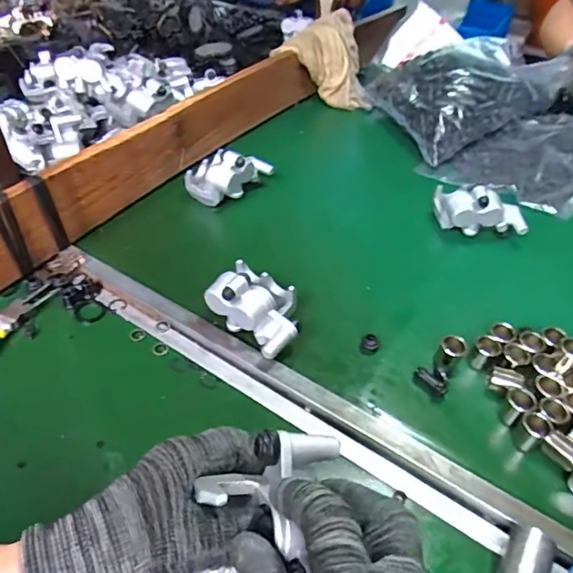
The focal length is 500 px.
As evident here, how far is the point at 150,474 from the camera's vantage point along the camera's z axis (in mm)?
247

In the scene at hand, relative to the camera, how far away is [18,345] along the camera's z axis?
49.2 cm

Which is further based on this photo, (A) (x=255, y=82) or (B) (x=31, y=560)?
(A) (x=255, y=82)

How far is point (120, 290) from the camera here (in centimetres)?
55.2

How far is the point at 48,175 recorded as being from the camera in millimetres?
533

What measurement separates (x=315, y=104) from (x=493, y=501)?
71.6 centimetres

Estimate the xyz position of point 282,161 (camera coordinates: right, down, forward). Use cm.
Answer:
(-0.5, -18.7, 74.8)

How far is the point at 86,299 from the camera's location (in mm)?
536

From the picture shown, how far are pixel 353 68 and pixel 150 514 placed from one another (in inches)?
33.16

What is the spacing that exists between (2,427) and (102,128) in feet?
1.471

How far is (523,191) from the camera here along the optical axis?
0.698m

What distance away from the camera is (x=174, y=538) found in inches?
8.86

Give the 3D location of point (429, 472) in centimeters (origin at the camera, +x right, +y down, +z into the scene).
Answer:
(11.6, 15.2, 40.9)

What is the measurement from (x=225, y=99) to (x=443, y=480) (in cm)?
56.2

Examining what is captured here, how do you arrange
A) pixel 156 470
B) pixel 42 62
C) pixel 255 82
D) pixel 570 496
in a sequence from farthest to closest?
pixel 42 62 → pixel 255 82 → pixel 570 496 → pixel 156 470

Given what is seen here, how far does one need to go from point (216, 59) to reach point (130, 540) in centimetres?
93.3

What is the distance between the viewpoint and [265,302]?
0.481 metres

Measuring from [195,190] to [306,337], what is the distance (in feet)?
0.867

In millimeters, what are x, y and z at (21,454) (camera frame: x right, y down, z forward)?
(-219, 139, 415)

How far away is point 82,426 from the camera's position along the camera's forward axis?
44.1 cm

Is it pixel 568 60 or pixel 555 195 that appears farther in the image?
pixel 568 60

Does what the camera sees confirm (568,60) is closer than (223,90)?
No

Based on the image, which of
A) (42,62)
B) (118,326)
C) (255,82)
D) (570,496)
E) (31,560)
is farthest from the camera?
(42,62)
